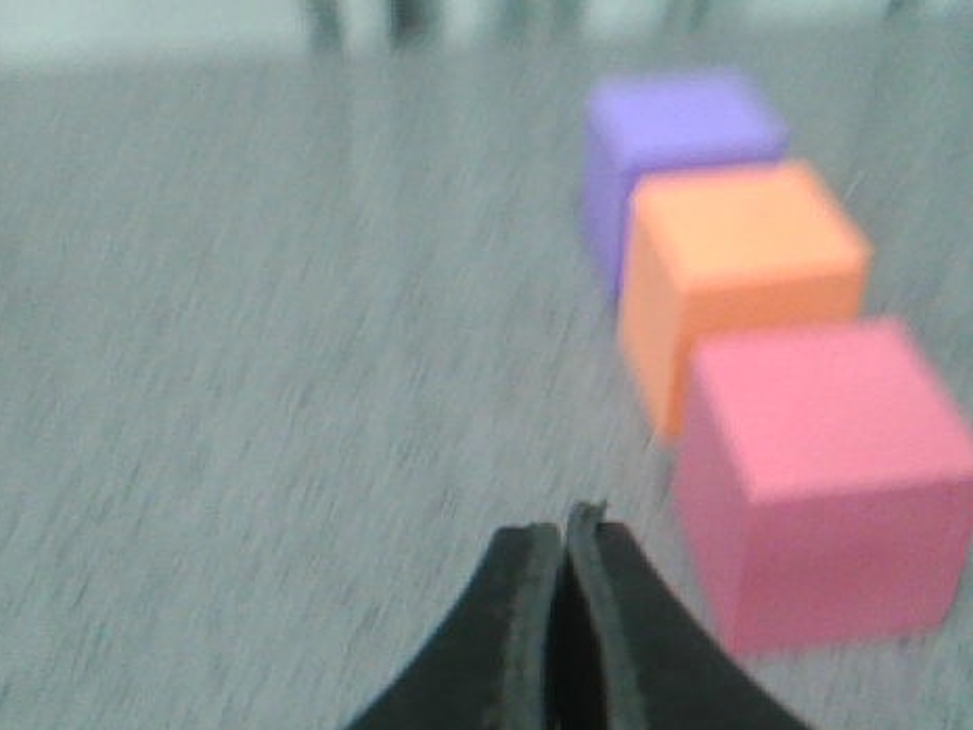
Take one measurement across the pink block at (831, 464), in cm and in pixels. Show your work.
Real span ≈ 8.2 cm
Endpoints: (813, 330), (855, 638)
Span in pixels = √((855 - 813)² + (638 - 330)²) = 311 px
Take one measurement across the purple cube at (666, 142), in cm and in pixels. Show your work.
Real span ≈ 8.3 cm
Endpoints: (585, 211), (743, 77)
Span in pixels = √((743 - 585)² + (211 - 77)²) = 207 px
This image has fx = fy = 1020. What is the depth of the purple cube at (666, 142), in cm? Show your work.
Depth = focal length × real span / span in pixels = 1020 × 8.3 / 207 = 40.9 cm
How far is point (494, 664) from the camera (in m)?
0.086
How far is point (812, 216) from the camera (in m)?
0.330
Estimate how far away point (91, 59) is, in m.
0.590
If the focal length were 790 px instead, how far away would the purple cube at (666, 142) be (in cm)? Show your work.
Depth = focal length × real span / span in pixels = 790 × 8.3 / 207 = 31.7 cm
